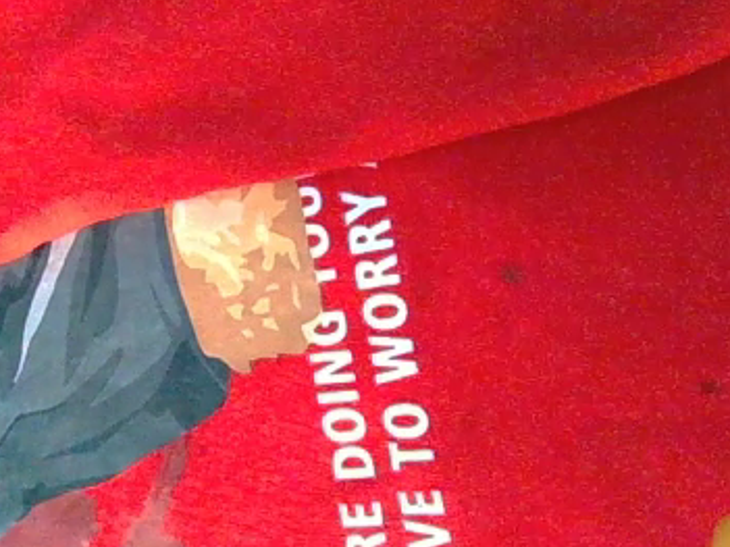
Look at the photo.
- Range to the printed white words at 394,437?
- 15.8 centimeters from the camera.
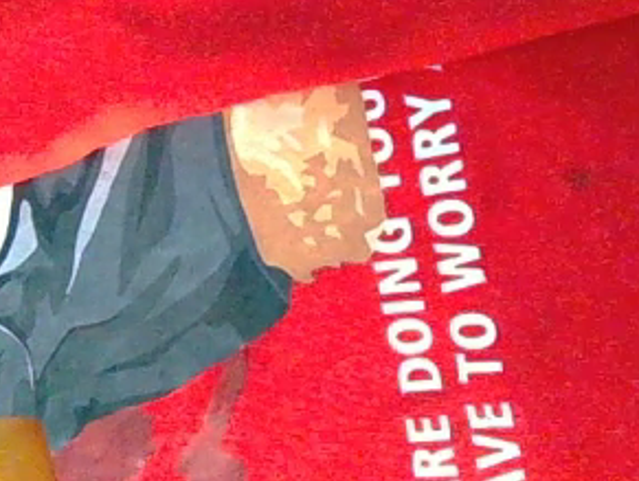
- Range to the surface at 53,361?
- 21.5 centimeters from the camera.
